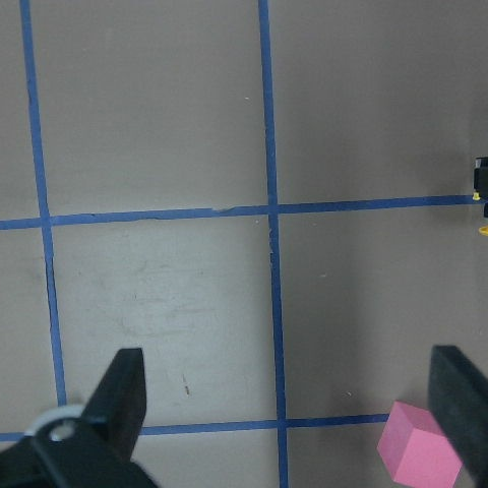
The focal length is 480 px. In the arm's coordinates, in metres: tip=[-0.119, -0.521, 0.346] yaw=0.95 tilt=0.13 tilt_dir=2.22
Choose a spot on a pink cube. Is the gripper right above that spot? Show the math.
Pink cube: at (421, 460)
Where the gripper would land: (258, 252)
Offset right in the picture ≈ 0.154 m
Offset up in the picture ≈ -0.201 m
Picture right, in the arm's axes = (cos(yaw), sin(yaw)) = (cos(0.95), sin(0.95)) = (0.582, 0.813)
Picture up, in the arm's axes = (-sin(yaw), cos(yaw)) = (-0.813, 0.582)
Move = offset right · picture right + offset up · picture up = 0.154 · (0.582, 0.813) + (-0.201) · (-0.813, 0.582) = (0.253, 0.008) m
Target = tip + move = (-0.119, -0.521) + (0.253, 0.008) = (0.134, -0.513) m
Length of the move = √(0.253² + 0.008²) = 0.253 m
Lined up (within 0.02 m)? 0.253 ≥ 0.02, so no
